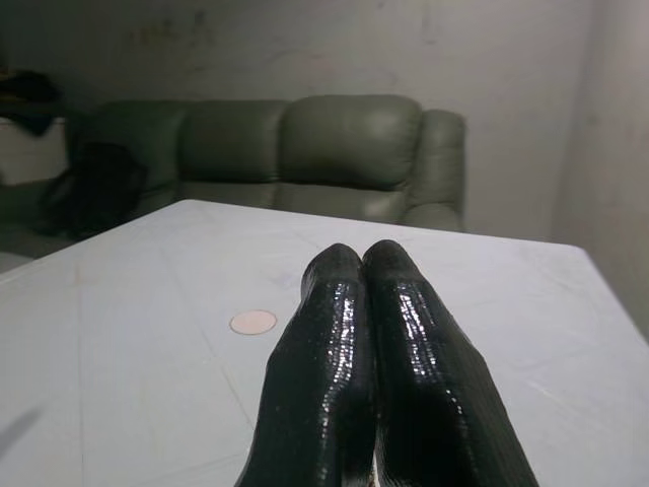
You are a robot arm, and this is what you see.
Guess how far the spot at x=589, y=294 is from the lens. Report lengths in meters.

0.504 meters

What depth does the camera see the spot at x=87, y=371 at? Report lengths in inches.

14.4 inches

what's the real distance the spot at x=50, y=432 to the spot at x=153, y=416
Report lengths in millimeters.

71 millimeters

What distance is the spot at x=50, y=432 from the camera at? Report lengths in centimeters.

30.0 centimeters

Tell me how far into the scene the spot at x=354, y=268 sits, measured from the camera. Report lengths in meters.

0.084 meters

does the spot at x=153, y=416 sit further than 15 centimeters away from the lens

yes

